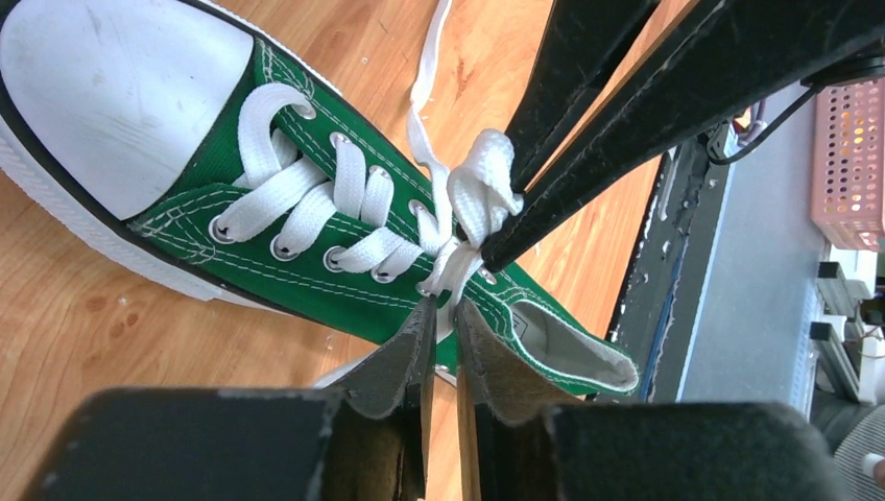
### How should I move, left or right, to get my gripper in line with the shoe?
Left

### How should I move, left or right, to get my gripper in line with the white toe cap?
Left

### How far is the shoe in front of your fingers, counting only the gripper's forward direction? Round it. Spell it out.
Two centimetres

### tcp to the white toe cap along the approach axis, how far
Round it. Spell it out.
Three centimetres

